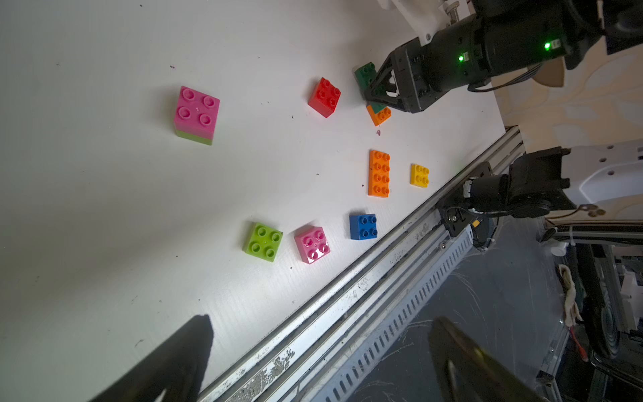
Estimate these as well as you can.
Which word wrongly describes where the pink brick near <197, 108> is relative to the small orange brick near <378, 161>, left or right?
right
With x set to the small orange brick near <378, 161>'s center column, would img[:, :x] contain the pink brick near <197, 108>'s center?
yes
